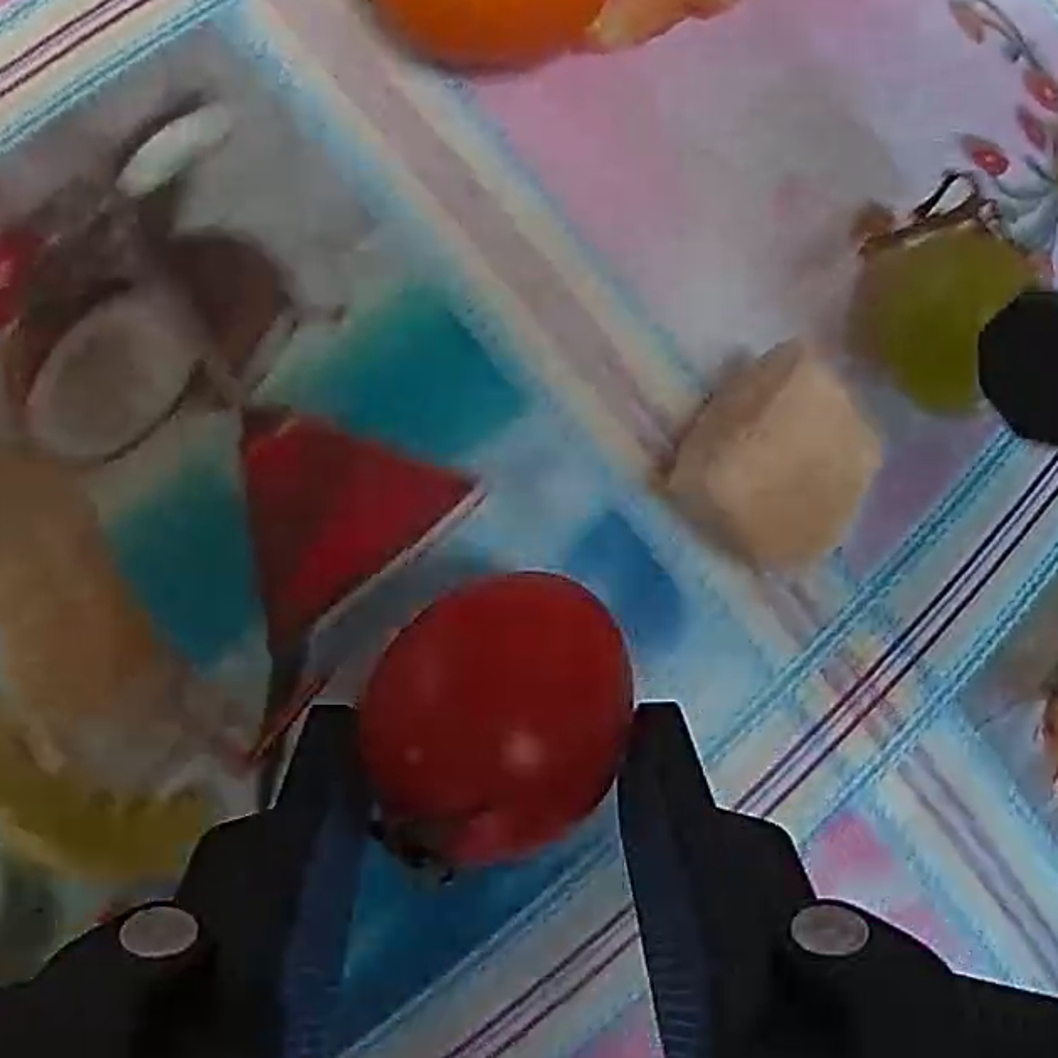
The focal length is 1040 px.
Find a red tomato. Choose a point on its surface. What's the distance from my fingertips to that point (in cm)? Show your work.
Where the fingertips would meet: pixel (488, 736), depth ≈ 13.1 cm
Red tomato: pixel (497, 714), depth ≈ 10.4 cm
Ahead = object depth - fingertip depth = 10.4 - 13.1 = -2.7 cm
Right of the fingertips ≈ 0.1 cm
Down from the fingertips ≈ -0.9 cm
Total distance = √(ahead² + right² + down²) = √((-2.7)² + 0.1² + (-0.9)²) = 2.8 cm
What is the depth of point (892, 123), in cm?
16.3
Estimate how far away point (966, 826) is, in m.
0.141
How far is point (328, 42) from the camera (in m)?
0.146
